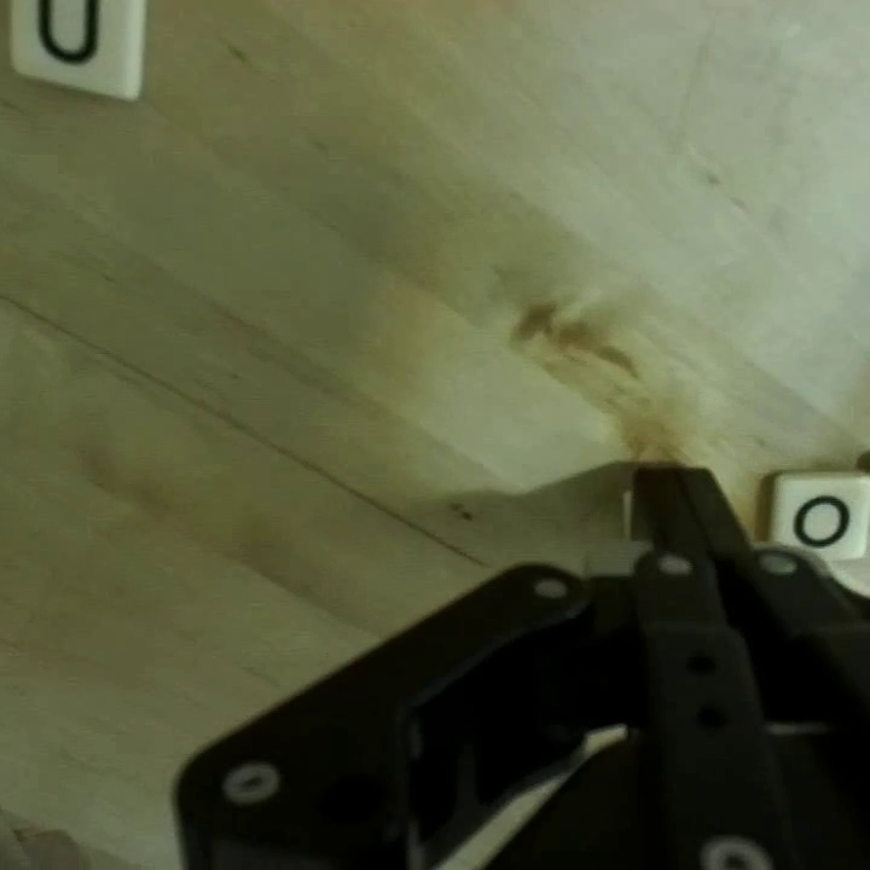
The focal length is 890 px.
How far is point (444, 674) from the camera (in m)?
0.10
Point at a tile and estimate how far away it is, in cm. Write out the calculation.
Location: (75, 38)
Edges: (11, 50), (143, 50)
Apparent size = 143 − 11 = 132 px
True size ≈ 2.0 cm
Depth = focal length × true size ÷ apparent size = 890 × 2.0 ÷ 132 = 13.5 cm
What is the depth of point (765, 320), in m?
0.16
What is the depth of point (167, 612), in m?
0.19
